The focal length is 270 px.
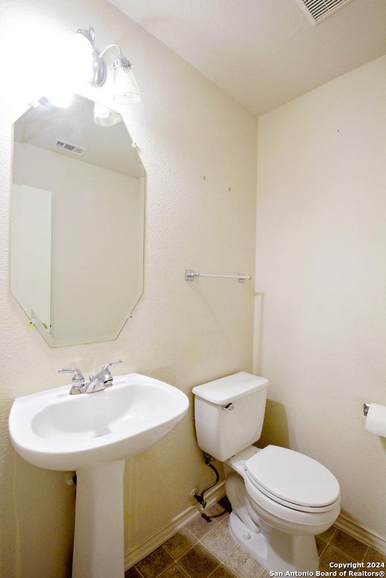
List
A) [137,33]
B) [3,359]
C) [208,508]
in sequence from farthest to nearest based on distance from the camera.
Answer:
[208,508]
[137,33]
[3,359]

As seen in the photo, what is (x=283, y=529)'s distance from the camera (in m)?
1.09

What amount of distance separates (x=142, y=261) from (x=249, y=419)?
104 cm

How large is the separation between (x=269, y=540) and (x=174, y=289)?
1241 mm

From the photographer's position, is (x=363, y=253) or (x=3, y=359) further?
(x=363, y=253)

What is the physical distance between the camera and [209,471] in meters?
1.59

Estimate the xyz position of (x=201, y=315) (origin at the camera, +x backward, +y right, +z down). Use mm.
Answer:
(-1538, 50, 149)

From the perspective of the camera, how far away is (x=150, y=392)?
3.57 ft

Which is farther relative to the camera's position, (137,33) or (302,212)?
(302,212)

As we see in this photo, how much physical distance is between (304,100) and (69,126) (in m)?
1.43

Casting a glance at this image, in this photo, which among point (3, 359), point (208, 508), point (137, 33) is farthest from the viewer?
point (208, 508)

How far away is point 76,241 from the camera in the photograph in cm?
109

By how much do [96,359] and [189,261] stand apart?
67 cm

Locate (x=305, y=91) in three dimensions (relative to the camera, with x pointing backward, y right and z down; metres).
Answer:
(-1.65, 0.68, -1.20)

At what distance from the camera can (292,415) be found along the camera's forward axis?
169cm

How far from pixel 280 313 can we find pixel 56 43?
170cm

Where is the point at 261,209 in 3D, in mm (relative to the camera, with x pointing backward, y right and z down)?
(-1888, 476, -552)

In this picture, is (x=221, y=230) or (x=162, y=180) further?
(x=221, y=230)

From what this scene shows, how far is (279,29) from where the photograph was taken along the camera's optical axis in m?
1.25

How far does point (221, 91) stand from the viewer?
1.63 meters

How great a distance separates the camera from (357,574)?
121 cm

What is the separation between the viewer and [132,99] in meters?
1.07

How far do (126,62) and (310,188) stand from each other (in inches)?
46.1
